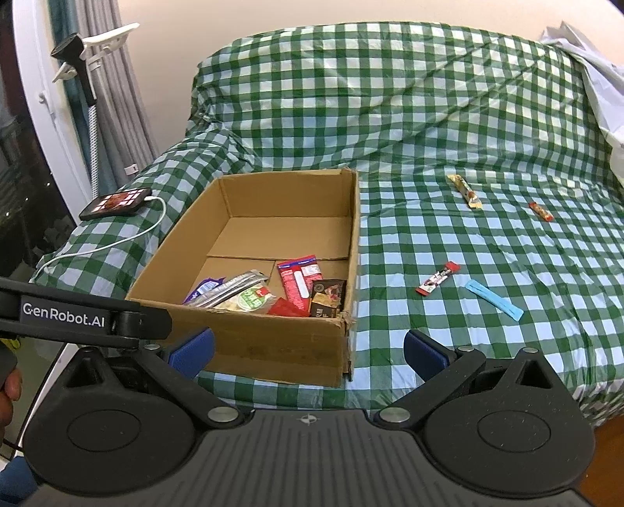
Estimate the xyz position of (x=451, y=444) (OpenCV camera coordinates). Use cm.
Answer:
(2.8, 3.6, 4.4)

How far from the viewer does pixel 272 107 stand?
2.346 feet

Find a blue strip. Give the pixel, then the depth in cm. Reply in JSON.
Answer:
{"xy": [493, 300], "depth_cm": 38.5}

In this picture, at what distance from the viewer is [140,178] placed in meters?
0.54

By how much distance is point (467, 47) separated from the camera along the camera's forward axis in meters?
0.54

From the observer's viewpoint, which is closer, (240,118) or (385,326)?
(385,326)

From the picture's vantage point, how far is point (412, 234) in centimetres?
54.4

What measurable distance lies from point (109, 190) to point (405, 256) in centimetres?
94.4

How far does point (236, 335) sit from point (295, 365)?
0.08m

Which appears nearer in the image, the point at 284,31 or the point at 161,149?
the point at 284,31

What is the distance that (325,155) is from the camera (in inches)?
28.97

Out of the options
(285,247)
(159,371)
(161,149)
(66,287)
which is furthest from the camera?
(161,149)

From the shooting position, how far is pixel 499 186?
0.63 m

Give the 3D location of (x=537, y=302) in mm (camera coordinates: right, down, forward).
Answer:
(368, 68, 362)

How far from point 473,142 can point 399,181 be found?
246mm

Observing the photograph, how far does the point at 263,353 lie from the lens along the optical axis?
316 millimetres

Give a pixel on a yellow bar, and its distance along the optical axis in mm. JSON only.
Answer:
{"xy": [464, 191], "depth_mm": 603}

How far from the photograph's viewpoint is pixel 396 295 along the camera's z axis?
43.3 cm

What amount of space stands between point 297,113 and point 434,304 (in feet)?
1.95

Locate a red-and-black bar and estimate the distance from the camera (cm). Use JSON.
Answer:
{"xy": [439, 278], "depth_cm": 44.2}

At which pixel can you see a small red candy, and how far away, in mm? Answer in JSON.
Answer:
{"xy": [541, 211], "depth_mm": 522}
